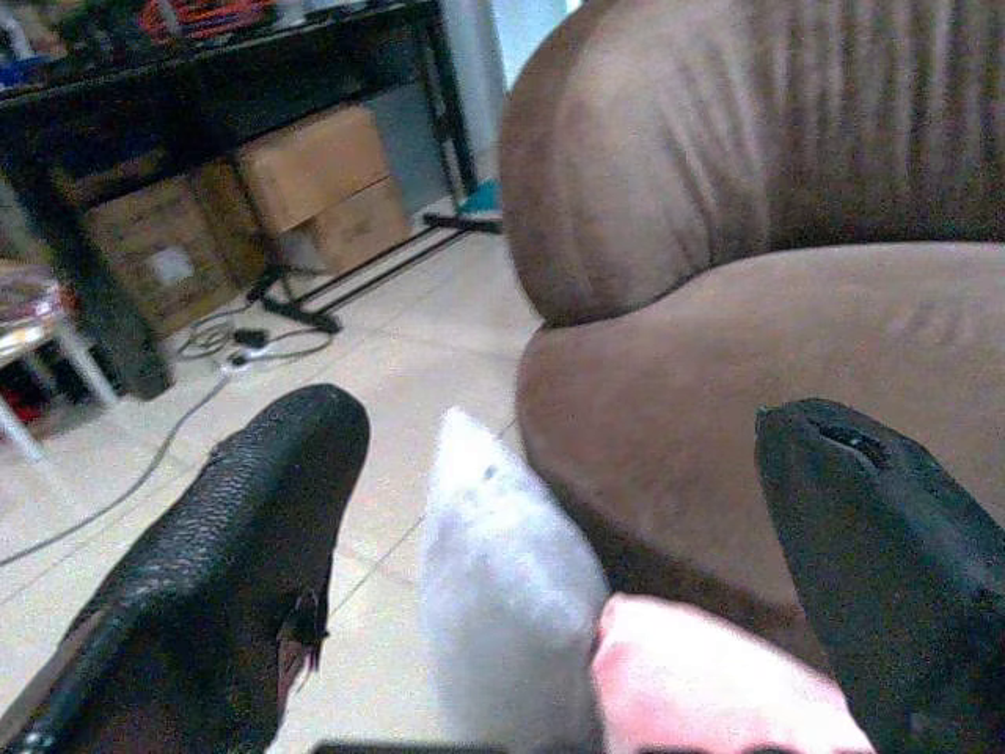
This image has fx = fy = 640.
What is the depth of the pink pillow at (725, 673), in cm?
38.7
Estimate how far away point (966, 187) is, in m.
0.66
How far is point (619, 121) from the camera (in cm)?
64.7
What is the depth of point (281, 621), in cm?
7.1
